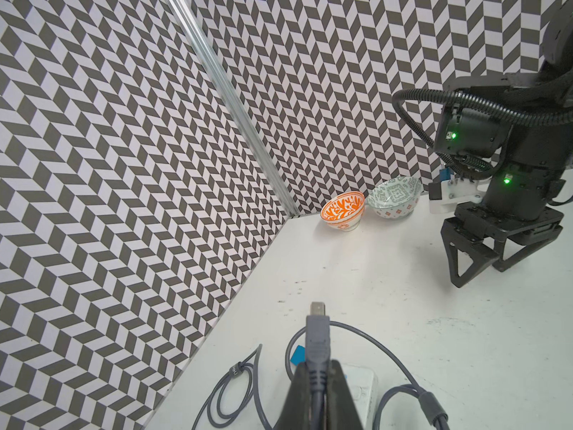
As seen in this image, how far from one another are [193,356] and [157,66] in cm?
59.0

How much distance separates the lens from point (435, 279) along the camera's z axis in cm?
36.1

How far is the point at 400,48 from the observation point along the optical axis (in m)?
0.473

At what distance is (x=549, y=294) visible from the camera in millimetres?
264

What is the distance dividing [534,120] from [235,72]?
24.86 inches

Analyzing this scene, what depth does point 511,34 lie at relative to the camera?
0.393 metres

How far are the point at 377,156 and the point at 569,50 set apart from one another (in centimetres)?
44.0

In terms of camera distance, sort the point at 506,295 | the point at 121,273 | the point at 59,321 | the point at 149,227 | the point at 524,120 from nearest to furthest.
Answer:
1. the point at 524,120
2. the point at 506,295
3. the point at 59,321
4. the point at 121,273
5. the point at 149,227

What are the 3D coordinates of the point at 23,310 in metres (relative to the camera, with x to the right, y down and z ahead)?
(-0.371, 0.127, 0.369)

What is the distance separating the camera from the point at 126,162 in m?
0.494

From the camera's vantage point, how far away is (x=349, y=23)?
49.0 centimetres

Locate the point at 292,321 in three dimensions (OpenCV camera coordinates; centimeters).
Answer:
(1.4, 19.0, 44.3)

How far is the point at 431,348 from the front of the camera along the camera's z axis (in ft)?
0.953

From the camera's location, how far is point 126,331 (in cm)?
44.9

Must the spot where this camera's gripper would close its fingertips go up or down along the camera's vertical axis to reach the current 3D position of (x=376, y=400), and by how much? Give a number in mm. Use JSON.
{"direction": "down", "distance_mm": 160}

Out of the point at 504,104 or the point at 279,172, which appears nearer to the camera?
the point at 504,104

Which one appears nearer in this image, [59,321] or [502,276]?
[502,276]

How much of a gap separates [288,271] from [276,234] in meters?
0.211

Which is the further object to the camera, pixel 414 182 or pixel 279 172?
pixel 279 172

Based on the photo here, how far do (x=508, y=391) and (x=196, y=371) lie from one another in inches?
19.43

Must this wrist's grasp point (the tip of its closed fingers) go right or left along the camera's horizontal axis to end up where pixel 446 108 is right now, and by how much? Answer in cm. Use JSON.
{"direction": "right", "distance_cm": 15.4}

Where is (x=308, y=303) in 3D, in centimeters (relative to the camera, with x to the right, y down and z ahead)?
(4.6, 16.3, 45.7)

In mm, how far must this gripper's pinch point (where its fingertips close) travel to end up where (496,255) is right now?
273

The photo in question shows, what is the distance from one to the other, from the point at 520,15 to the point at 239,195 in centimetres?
63.9

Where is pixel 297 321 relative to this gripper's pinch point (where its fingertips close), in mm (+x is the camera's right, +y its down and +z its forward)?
(14, 130, 346)

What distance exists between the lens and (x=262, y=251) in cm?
71.7

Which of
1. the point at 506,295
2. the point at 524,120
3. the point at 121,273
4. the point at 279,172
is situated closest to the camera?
the point at 524,120
